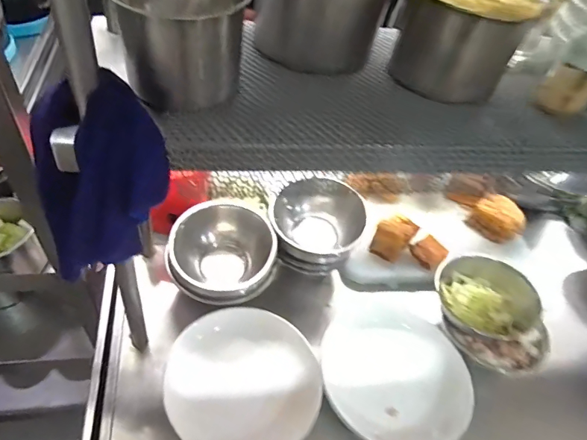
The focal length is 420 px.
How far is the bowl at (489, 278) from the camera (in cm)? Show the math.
Endpoints: (438, 296), (539, 296)
Real span ≈ 16.0 cm
Span in the image = 539 - 438 = 101 px
Distance from the camera = focal length * real span / span in the image = 420 * 16.0 / 101 = 66.5 cm
